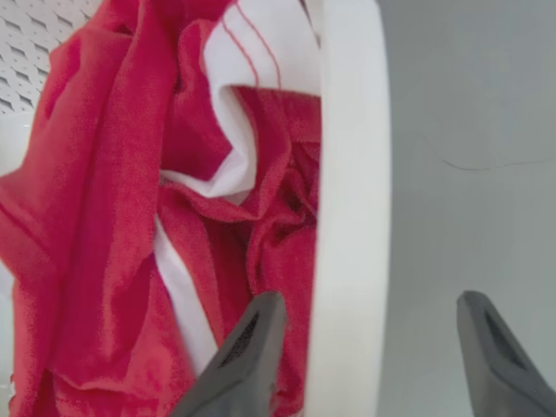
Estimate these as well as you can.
camera range to the point at column 397, row 336: 20.6 cm
the point at column 36, row 391 depth value: 13.2 cm
the point at column 109, row 44 depth (from camera): 12.8 cm
the point at column 528, row 206 ↔ the point at column 397, row 336 distance: 8.6 cm
the point at column 436, row 307 camera depth: 20.2 cm
distance from camera to the point at column 410, row 125: 21.4 cm
range to the point at column 528, row 206: 19.3 cm
the point at column 274, row 224 distance from lens: 13.8 cm
